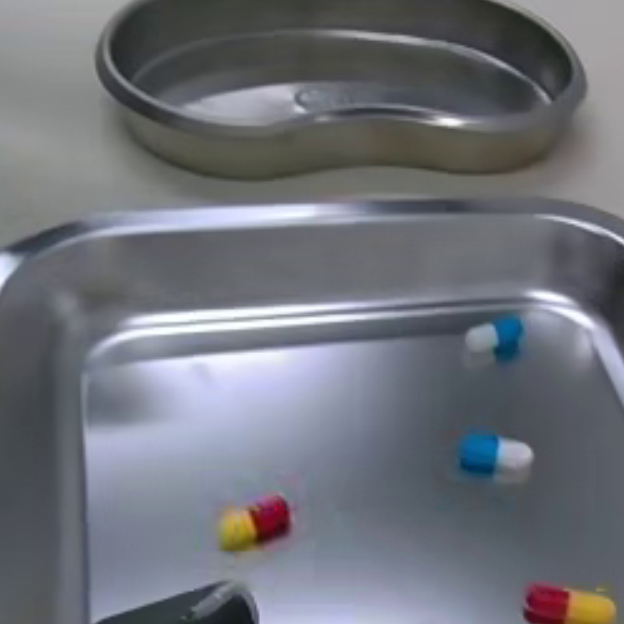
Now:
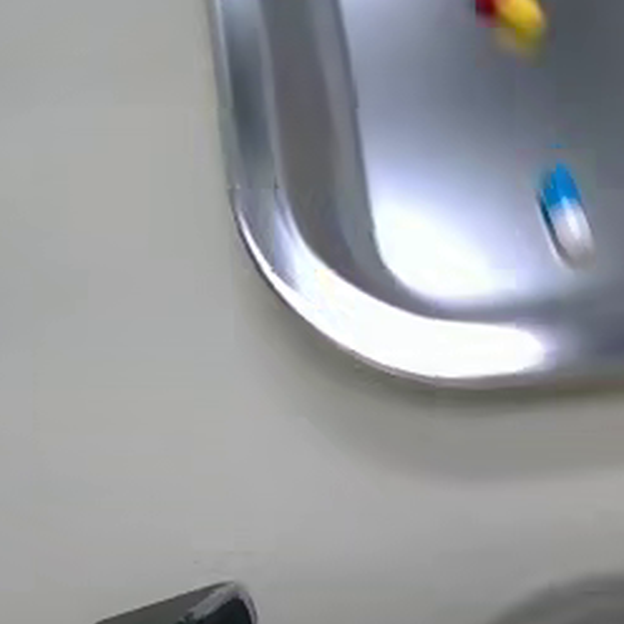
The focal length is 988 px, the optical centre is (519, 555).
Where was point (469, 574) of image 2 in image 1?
out of view
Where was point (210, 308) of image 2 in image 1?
out of view
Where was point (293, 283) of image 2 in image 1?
out of view
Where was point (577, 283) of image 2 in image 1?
out of view
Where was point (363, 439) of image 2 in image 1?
out of view
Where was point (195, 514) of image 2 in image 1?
out of view
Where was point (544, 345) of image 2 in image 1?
out of view
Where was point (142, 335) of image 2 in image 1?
out of view
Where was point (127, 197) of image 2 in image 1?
out of view
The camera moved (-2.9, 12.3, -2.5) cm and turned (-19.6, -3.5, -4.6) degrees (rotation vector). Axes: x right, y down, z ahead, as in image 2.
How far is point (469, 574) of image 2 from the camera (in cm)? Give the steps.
In image 1: out of view, so can't triangulate
Depth ≈ 19.8 cm
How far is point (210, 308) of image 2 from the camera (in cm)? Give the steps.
In image 1: out of view, so can't triangulate
Depth ≈ 21.2 cm
